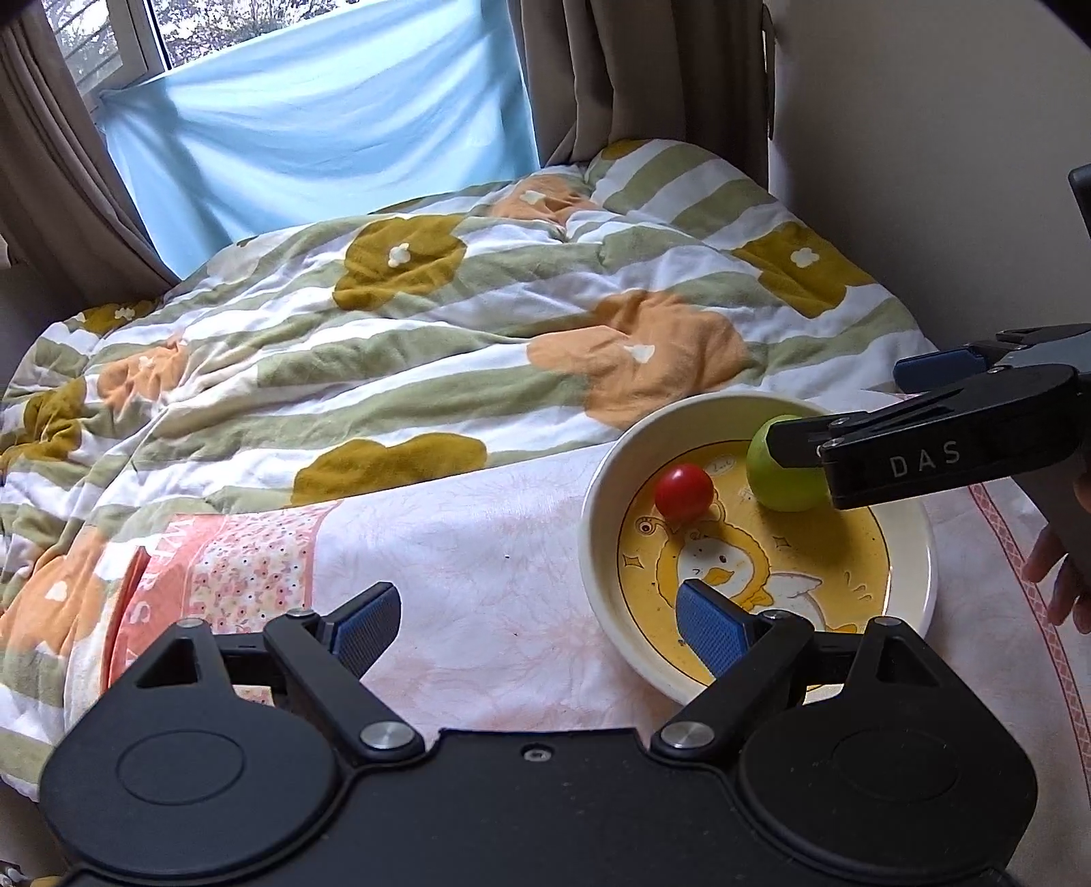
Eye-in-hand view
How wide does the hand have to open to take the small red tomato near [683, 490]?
3.3 cm.
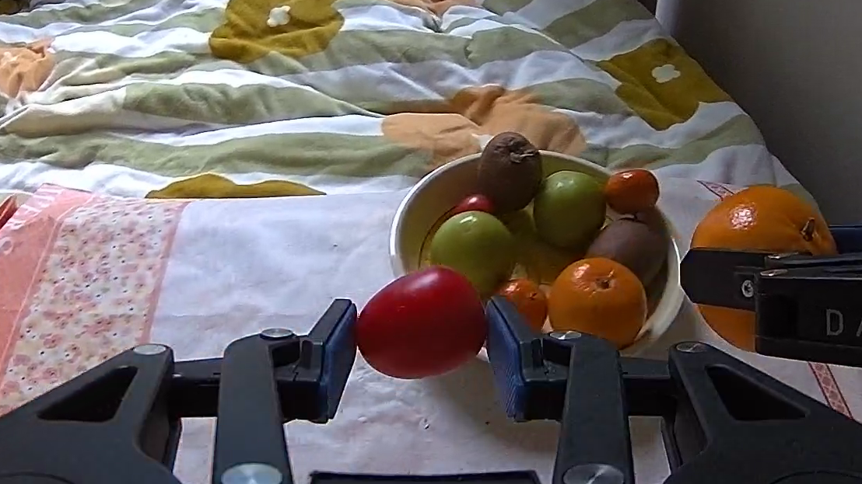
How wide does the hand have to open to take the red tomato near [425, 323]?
3.3 cm.
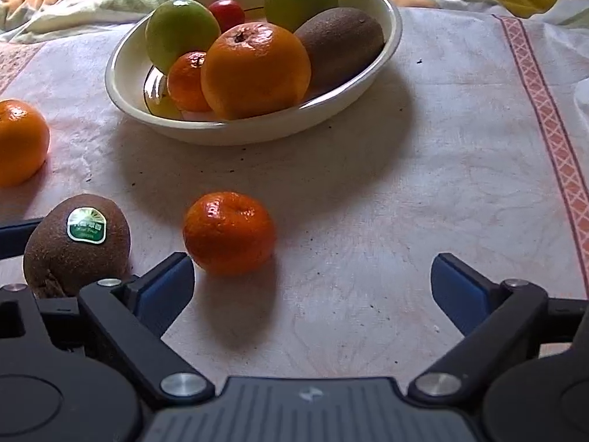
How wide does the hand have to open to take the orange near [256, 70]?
5.7 cm.
